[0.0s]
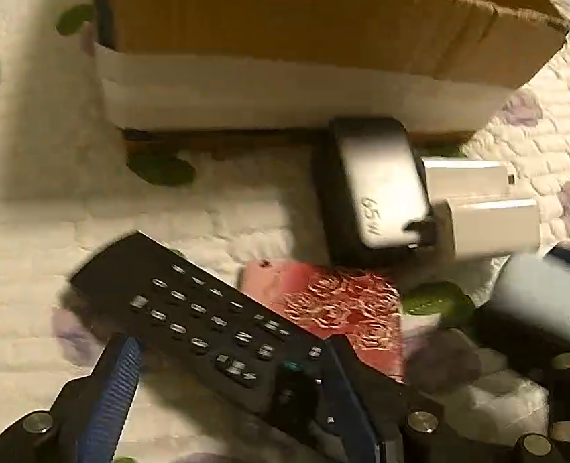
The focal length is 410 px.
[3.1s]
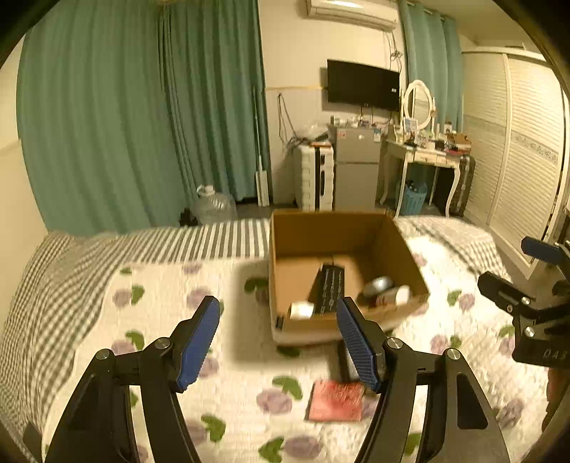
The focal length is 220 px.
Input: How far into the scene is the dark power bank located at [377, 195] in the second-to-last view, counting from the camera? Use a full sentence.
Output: The dark power bank located at [377, 195] in the second-to-last view lies at roughly 179 mm from the camera.
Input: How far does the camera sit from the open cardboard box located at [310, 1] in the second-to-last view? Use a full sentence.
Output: The open cardboard box located at [310, 1] in the second-to-last view appears at a camera distance of 125 mm.
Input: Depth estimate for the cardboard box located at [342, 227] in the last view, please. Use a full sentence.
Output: Relative to the camera, the cardboard box located at [342, 227] in the last view sits at a depth of 391 mm.
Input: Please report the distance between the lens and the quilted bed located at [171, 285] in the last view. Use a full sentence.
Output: The quilted bed located at [171, 285] in the last view sits 379 mm from the camera.
